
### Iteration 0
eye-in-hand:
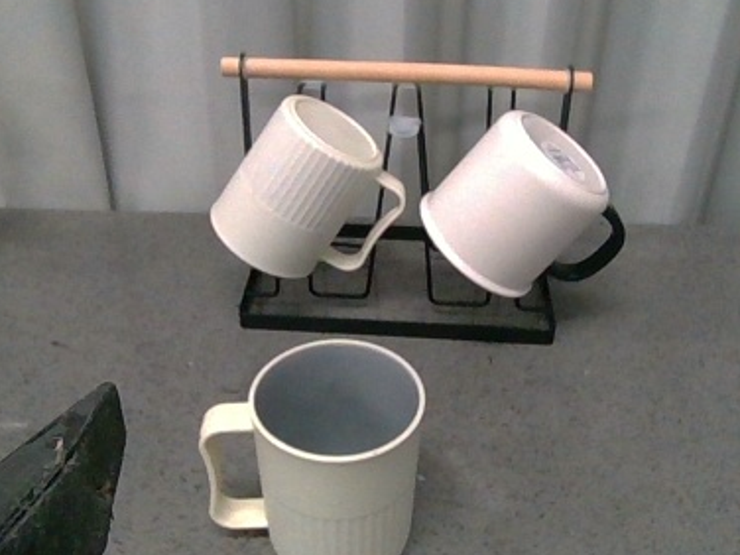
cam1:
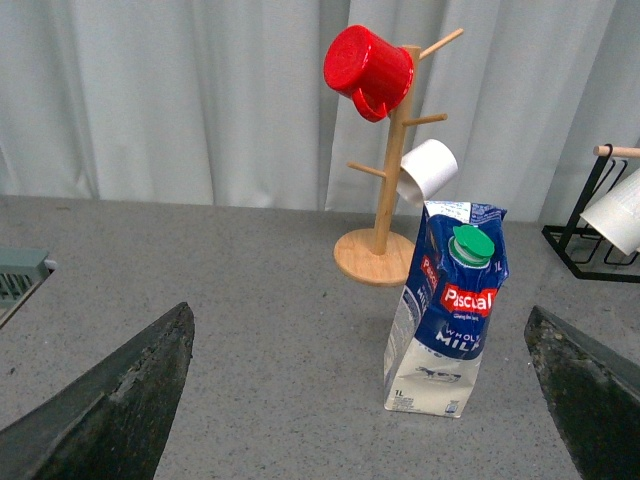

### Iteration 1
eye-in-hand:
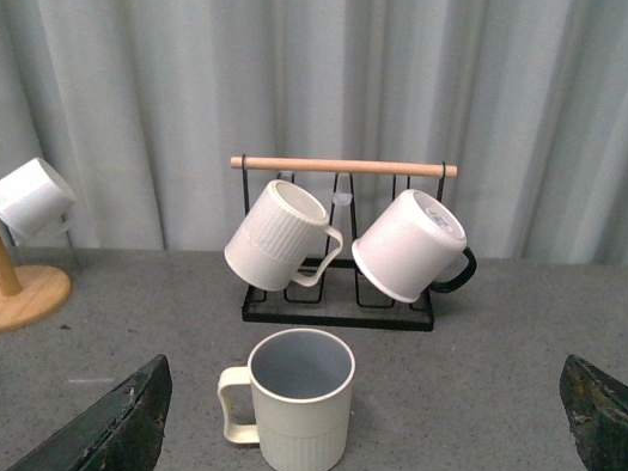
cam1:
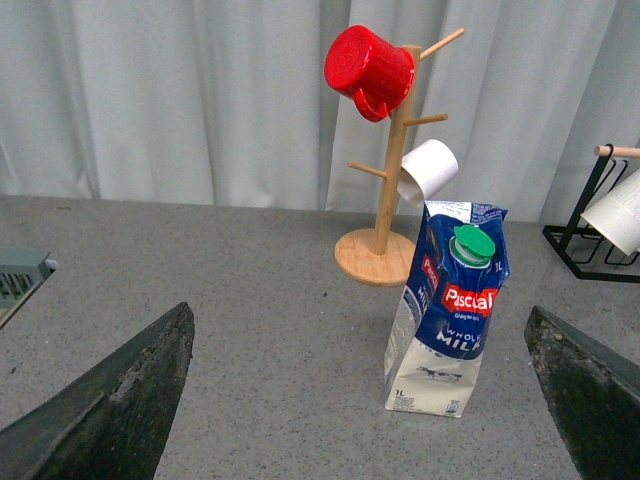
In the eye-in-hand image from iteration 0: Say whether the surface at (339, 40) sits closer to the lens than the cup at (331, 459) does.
No.

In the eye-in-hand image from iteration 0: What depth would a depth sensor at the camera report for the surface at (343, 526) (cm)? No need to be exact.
The z-distance from the camera to the surface at (343, 526) is 37 centimetres.

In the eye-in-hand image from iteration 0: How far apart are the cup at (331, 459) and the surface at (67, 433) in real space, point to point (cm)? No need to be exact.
As the crow flies, the cup at (331, 459) to the surface at (67, 433) is 27 centimetres.

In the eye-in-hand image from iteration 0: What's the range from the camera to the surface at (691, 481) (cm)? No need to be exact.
The surface at (691, 481) lies at roughly 46 centimetres from the camera.

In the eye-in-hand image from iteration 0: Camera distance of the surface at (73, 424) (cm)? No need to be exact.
From the lens, the surface at (73, 424) is about 9 centimetres away.

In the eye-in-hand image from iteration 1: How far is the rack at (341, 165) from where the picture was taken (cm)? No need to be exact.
The z-distance from the camera to the rack at (341, 165) is 54 centimetres.

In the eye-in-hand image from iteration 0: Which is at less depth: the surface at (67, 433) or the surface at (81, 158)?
Looking at the surface at (67, 433) and the surface at (81, 158), the camera sits closer to the surface at (67, 433).

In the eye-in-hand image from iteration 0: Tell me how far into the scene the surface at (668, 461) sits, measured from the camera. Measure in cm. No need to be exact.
Judging by eye, the surface at (668, 461) is 47 centimetres from the camera.

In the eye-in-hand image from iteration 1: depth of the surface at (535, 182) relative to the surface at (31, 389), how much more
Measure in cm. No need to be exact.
Relative to the surface at (31, 389), the surface at (535, 182) is further back by 20 centimetres.

